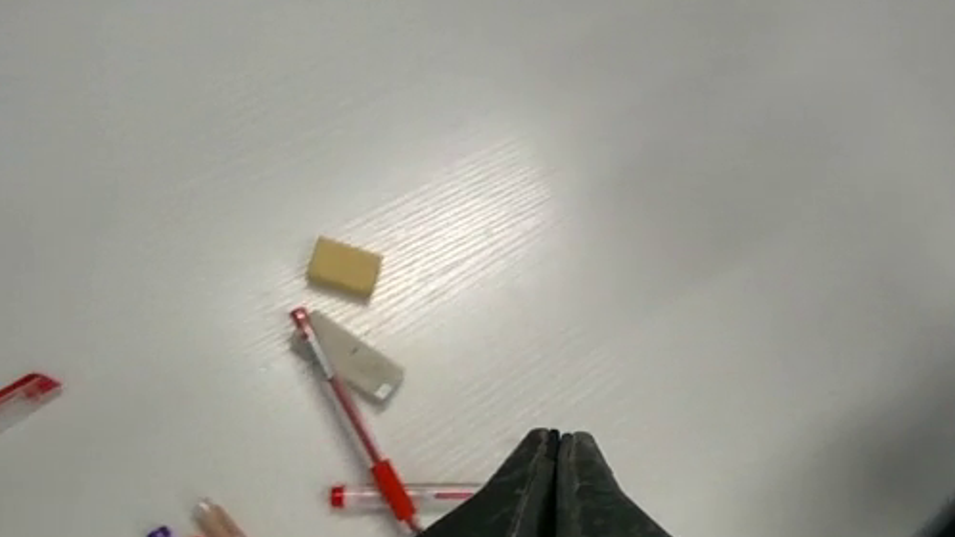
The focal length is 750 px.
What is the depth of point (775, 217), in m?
0.461
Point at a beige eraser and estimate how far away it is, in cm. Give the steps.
Position in the image: (348, 269)
Endpoints: (312, 259), (376, 278)
Size in the image = sqrt((376 - 312)^2 + (278 - 259)^2) = 67 px
Actual size ≈ 3.2 cm
Depth = focal length * actual size / size in the image = 750 * 3.2 / 67 = 35.8 cm
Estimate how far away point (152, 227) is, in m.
0.360
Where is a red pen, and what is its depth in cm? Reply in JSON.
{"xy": [382, 470], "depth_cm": 34.9}
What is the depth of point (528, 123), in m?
0.428
